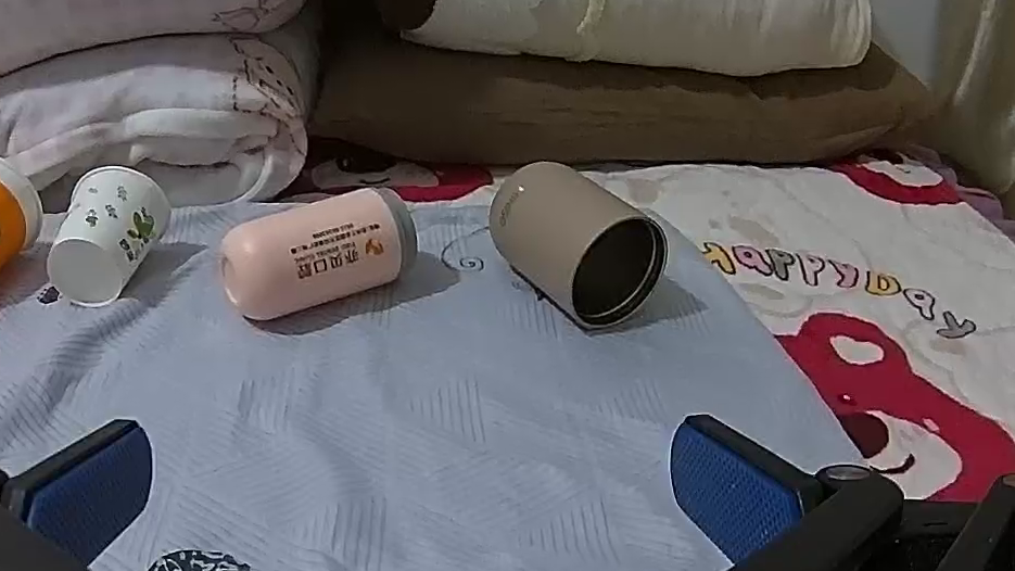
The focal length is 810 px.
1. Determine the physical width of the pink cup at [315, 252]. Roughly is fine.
The pink cup at [315, 252] has a width of 62 mm.
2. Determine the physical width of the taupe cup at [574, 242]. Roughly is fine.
The taupe cup at [574, 242] has a width of 78 mm.
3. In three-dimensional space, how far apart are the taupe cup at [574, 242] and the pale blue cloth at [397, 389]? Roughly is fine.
In the real scene, the taupe cup at [574, 242] and the pale blue cloth at [397, 389] are separated by 138 mm, point to point.
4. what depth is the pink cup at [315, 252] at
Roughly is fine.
The camera depth at the pink cup at [315, 252] is 484 mm.
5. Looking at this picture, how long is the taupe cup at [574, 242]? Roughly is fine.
The true length of the taupe cup at [574, 242], not its pixel size, is 123 mm.
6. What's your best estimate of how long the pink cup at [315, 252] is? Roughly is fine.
Along its longest axis, the pink cup at [315, 252] measures 123 mm.
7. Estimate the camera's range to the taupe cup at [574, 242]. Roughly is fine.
The taupe cup at [574, 242] lies at roughly 479 mm from the camera.
